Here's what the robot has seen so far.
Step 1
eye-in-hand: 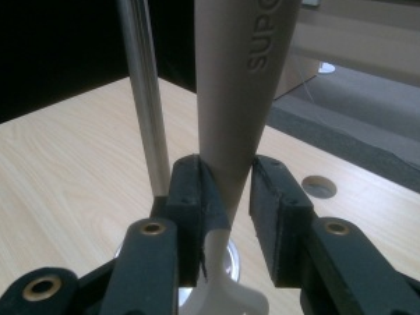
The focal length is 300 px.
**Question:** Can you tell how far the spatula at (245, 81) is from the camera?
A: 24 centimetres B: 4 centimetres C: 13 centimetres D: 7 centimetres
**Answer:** D

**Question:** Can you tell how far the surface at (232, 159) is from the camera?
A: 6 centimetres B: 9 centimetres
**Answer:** B

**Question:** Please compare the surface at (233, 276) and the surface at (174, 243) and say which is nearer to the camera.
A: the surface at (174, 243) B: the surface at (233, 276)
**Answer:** A

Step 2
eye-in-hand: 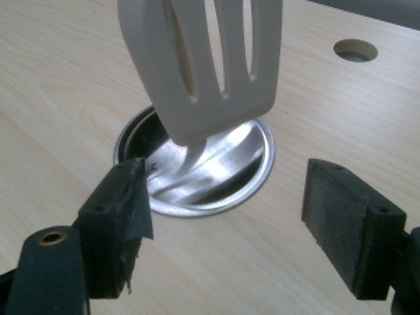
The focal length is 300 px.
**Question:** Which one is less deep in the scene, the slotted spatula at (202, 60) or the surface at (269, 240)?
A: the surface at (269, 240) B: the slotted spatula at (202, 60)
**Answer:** B

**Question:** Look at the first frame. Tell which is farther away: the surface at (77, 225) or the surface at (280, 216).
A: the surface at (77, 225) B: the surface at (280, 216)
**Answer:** A

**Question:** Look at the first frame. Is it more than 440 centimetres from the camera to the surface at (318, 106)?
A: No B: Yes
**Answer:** A

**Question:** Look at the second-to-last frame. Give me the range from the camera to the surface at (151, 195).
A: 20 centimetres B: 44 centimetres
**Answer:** B

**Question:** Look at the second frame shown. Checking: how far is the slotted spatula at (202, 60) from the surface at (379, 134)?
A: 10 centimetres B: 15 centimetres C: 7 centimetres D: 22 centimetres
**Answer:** D

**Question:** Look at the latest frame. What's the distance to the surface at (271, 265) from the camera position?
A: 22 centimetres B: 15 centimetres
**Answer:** A

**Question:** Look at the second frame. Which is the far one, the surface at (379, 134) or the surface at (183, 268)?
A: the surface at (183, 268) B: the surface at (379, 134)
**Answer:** B

